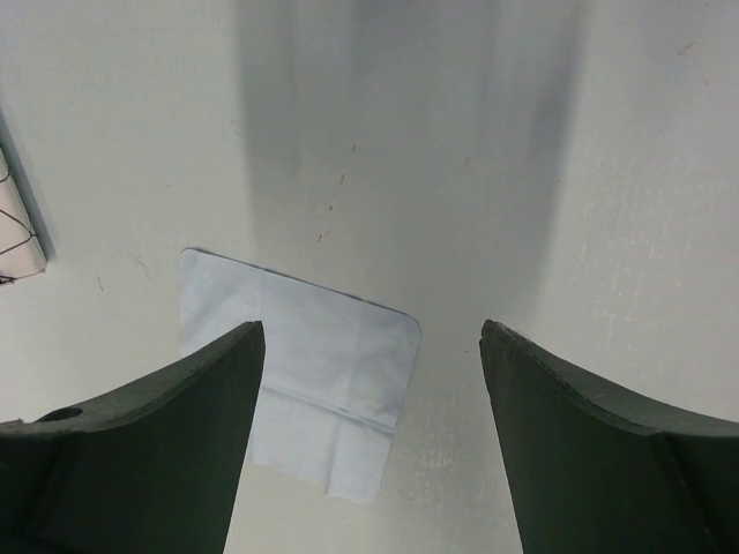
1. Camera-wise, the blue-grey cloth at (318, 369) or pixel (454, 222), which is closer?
pixel (454, 222)
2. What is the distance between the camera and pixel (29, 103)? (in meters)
approximately 0.247 m
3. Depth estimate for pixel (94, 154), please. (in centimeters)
approximately 24.5 cm
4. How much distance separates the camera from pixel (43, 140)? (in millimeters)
approximately 253 mm
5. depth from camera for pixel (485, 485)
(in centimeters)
approximately 23.7 cm
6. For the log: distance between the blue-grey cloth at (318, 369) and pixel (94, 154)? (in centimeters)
approximately 16.8 cm
